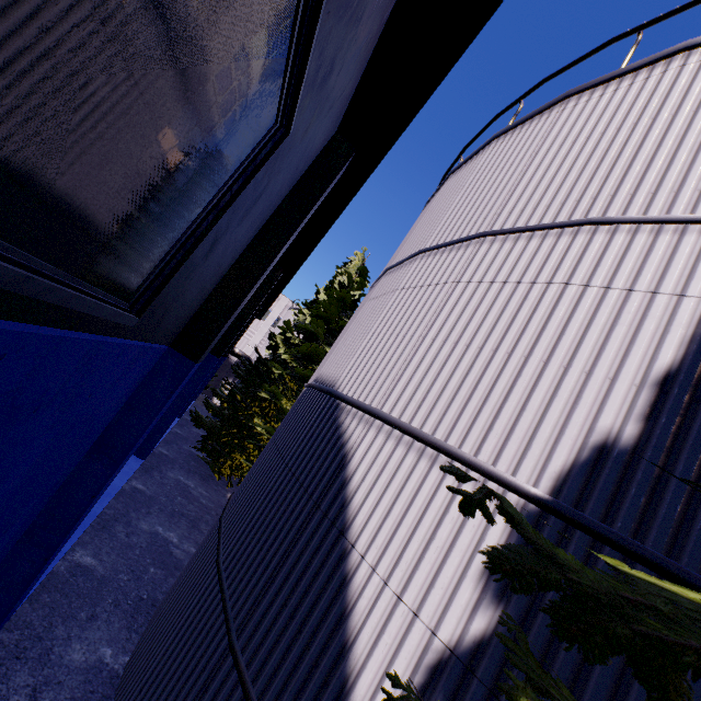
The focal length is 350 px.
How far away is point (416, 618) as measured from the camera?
9.73 feet

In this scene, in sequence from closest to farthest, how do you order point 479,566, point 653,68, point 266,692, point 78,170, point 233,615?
point 78,170 → point 479,566 → point 266,692 → point 233,615 → point 653,68

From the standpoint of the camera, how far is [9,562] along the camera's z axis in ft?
16.4

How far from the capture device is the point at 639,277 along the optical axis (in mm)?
3412

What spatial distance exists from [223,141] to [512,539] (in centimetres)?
398

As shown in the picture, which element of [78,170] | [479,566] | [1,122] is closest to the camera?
[1,122]

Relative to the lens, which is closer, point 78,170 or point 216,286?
point 78,170

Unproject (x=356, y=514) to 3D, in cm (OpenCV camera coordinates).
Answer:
(7, 183, 391)

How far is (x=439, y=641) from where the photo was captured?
2.80 meters

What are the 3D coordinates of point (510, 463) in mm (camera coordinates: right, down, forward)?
(1457, 1030, 3184)

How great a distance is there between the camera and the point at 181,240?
10.8ft

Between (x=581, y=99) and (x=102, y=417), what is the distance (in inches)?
337

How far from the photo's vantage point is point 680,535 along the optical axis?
2.38 meters

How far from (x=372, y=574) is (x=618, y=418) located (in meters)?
2.61

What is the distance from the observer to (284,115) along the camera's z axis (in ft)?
11.4

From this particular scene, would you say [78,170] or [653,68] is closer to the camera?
[78,170]

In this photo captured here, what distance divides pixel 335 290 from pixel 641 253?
17169 mm

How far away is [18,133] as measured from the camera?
122 centimetres

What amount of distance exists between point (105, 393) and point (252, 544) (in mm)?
2824

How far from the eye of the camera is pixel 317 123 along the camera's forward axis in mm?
4711

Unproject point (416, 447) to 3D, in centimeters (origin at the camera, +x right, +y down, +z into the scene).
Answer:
(73, 107, 388)

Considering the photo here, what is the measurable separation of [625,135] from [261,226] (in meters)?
5.33

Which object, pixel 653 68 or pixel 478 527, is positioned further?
pixel 653 68
